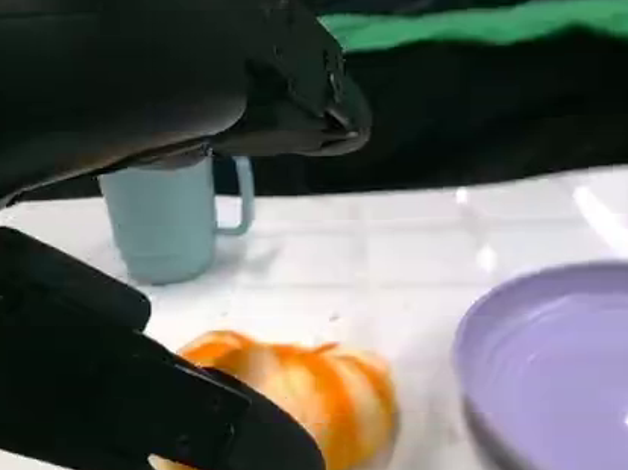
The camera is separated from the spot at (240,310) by 37.4 cm.
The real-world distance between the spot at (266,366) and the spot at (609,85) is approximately 69.1 cm.
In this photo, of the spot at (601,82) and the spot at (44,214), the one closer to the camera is the spot at (44,214).
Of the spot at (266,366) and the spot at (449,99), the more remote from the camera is the spot at (449,99).
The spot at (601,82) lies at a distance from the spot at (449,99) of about 18.0 cm.
